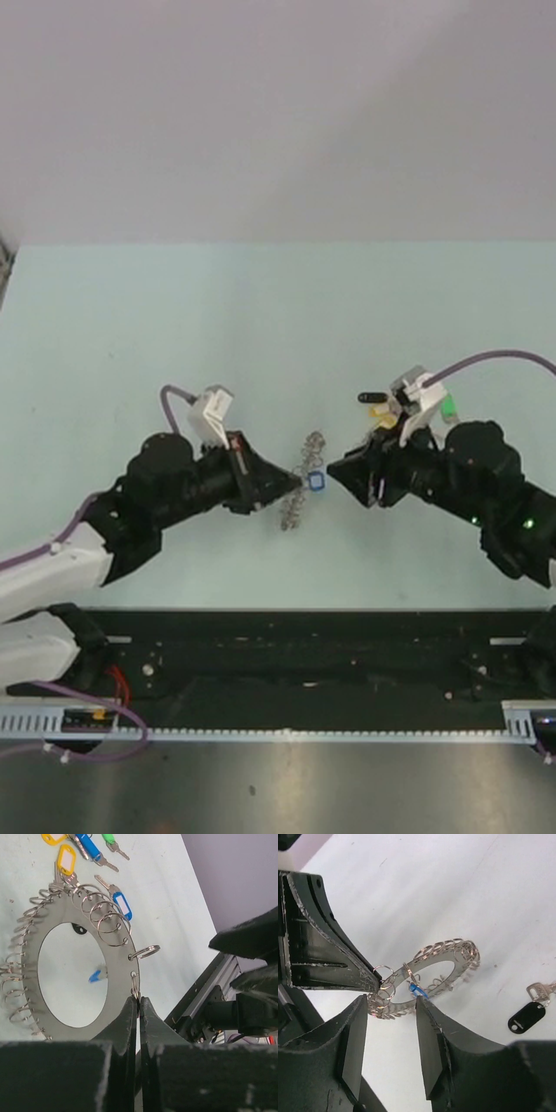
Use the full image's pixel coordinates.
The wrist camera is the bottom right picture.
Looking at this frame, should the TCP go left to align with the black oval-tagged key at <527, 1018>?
no

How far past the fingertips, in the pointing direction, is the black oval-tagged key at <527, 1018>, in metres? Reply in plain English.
In the pointing direction, the distance still to close between the jaws and the black oval-tagged key at <527, 1018> is 0.049 m.

